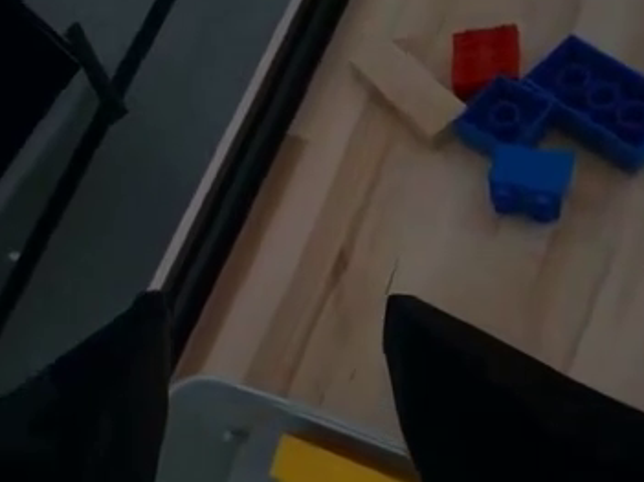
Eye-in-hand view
further back: the point at <476, 87> or the point at <2, 228>: the point at <2, 228>
further back: the point at <516, 246> or the point at <355, 68>: the point at <355, 68>
further back: the point at <149, 169> or the point at <490, 68>: the point at <149, 169>
camera depth of the point at <272, 453>: 29.6cm
